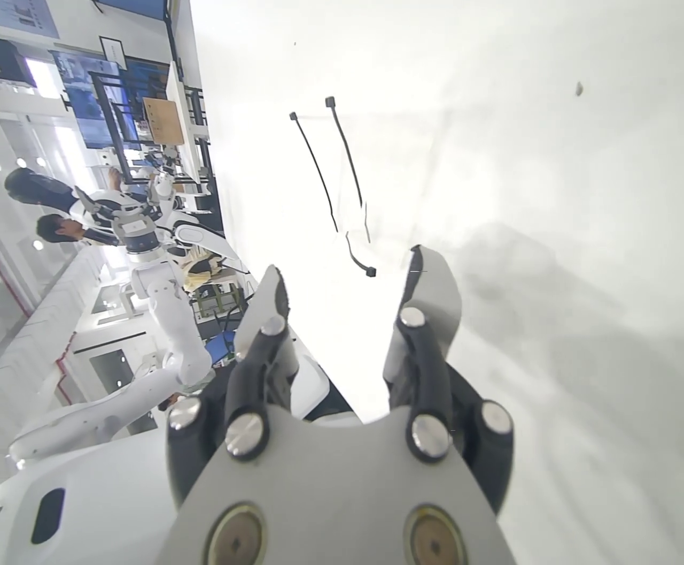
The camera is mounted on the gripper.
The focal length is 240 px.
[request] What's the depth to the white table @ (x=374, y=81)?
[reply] About 0.151 m.
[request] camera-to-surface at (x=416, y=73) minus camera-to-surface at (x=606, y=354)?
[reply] About 0.039 m.
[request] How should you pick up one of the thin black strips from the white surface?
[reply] Pinch it gently by its thicker end.
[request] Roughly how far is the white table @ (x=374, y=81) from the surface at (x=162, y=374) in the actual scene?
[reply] About 0.855 m.
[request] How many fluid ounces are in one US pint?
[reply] There are 16 US fluid ounces in one US pint.
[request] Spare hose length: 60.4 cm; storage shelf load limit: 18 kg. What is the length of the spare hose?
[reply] The spare hose is 60.4 cm long.
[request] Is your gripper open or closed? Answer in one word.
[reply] Open
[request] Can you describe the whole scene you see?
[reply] My gripper is held over a white surface with a few thin black strips, which look like cable ties, lying on it. On the left, the view is turned sideways and shows a busy room with a white robot arm, people and equipment.
